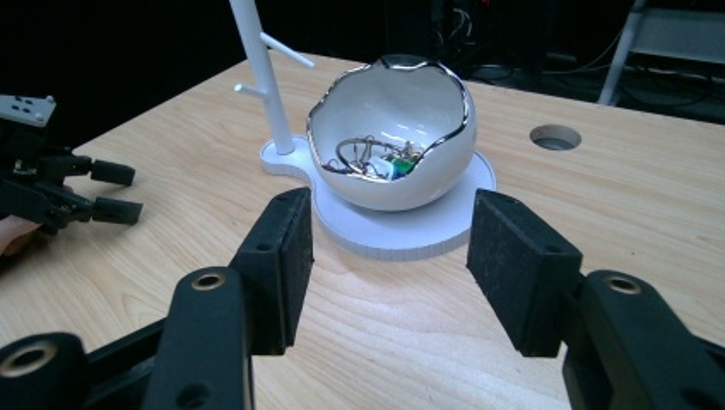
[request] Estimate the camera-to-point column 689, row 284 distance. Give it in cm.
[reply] 25 centimeters
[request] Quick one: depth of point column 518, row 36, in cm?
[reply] 162 centimeters
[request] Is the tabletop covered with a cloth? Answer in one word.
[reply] No
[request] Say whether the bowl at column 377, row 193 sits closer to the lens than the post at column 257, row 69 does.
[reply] Yes
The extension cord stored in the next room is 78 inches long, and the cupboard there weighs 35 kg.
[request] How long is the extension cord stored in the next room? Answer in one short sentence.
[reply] The extension cord is 78 inches long.
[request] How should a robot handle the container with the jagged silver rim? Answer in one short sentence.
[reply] Grip it gently and keep it upright so that nothing spills out.
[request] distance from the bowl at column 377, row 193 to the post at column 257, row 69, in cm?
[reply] 18 centimeters
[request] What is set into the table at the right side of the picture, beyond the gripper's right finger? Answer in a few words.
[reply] A round hole
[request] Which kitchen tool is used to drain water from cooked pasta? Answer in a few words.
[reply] A colander
